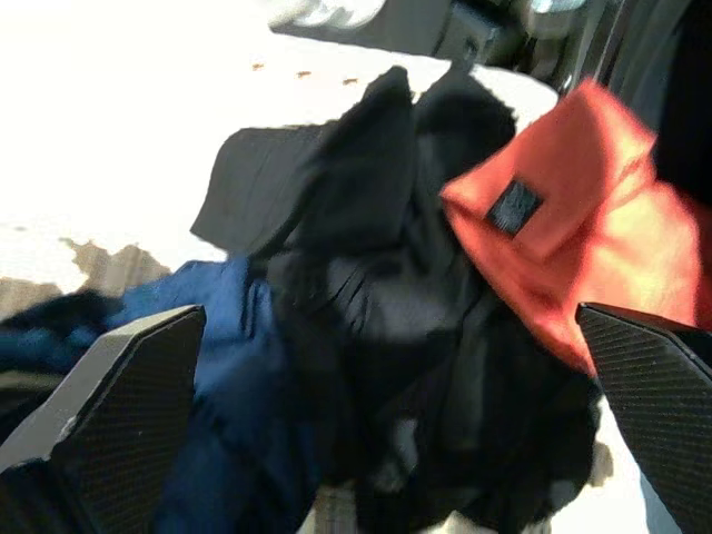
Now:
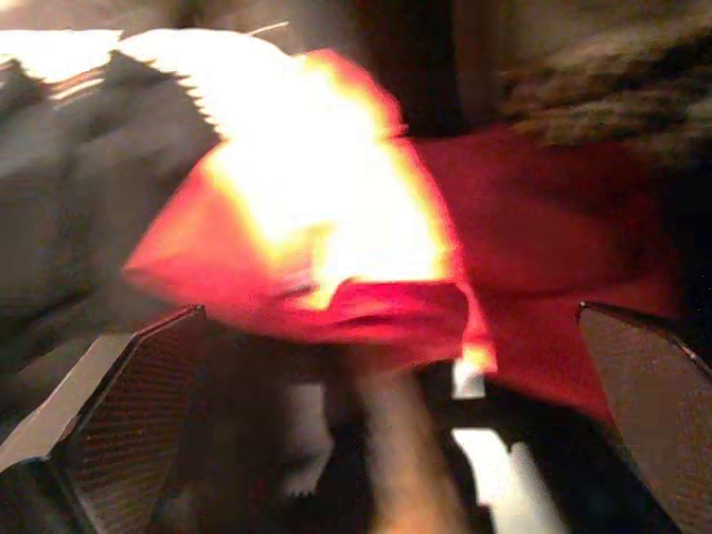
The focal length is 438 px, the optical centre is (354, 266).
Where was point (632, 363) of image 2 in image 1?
on the gripper
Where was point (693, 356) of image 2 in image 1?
on the gripper
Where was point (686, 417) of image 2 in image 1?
on the gripper
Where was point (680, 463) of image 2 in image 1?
on the gripper
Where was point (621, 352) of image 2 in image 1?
on the gripper
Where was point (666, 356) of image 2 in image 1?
on the gripper
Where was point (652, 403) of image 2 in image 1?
on the gripper
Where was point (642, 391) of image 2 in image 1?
on the gripper
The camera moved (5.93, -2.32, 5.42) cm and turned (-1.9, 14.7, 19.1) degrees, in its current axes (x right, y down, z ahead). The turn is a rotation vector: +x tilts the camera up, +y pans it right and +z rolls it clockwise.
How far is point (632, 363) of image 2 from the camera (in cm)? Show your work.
In image 1: it moves with the camera, so can't triangulate
Estimated depth ~ 8.4 cm
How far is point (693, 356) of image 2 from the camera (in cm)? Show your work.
In image 1: it moves with the camera, so can't triangulate
Estimated depth ~ 7.0 cm
